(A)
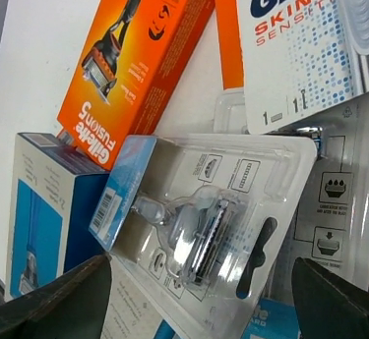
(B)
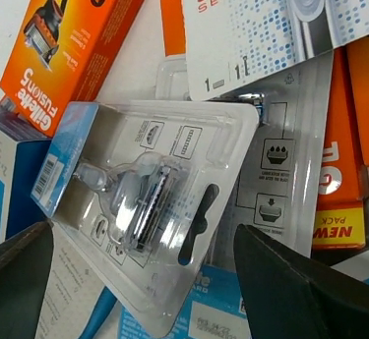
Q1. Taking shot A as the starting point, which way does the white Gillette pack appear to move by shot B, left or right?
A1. left

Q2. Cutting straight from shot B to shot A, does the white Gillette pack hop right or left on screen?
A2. right

